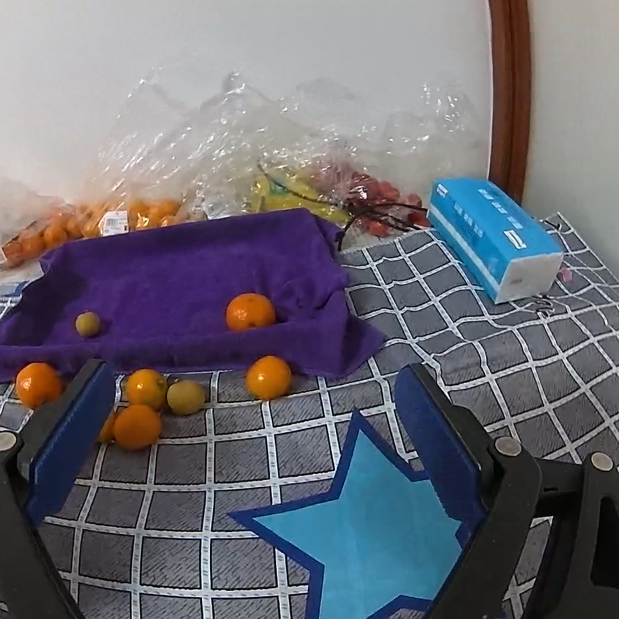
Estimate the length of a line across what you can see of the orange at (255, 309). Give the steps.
Actual size: about 4.2 cm
Endpoints: (225, 316), (272, 306)
Size in pixels = sqrt((272 - 225)^2 + (316 - 306)^2) = 48 px
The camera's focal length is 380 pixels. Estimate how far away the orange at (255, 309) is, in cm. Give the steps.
Distance = focal length * actual size / size in pixels = 380 * 4.2 / 48 = 33.2 cm
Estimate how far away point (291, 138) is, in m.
0.453
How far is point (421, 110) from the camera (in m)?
0.533
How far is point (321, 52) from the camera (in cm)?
49.6
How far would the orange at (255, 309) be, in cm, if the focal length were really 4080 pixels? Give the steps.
Distance = focal length * actual size / size in pixels = 4080 * 4.2 / 48 = 357.0 cm
